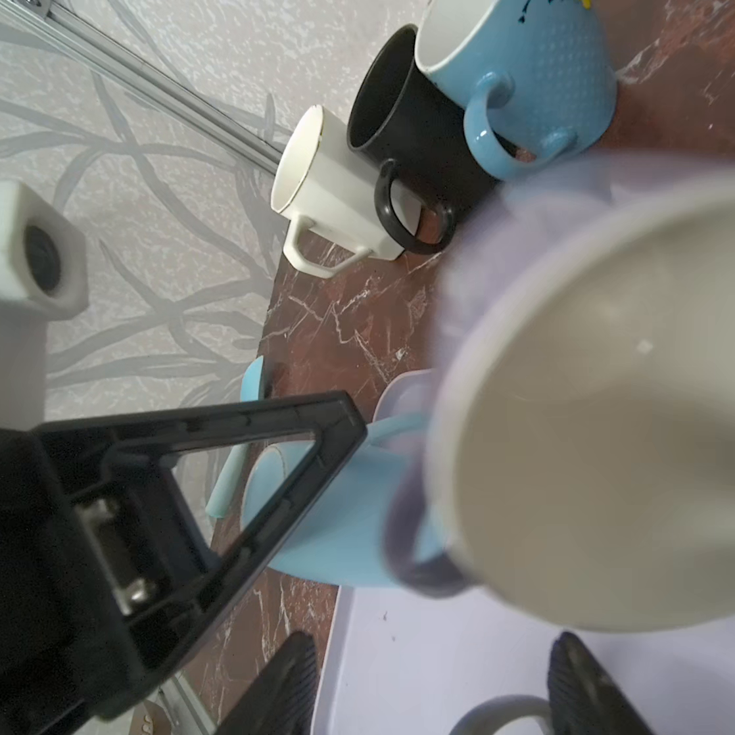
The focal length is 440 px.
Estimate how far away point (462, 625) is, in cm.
24.9
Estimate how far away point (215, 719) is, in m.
0.462
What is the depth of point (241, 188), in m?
0.736
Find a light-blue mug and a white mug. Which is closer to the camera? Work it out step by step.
Light-blue mug: at (514, 58), depth ≈ 21.4 cm
White mug: at (325, 179), depth ≈ 33.3 cm
Depths: 21.4 < 33.3
Closer: light-blue mug
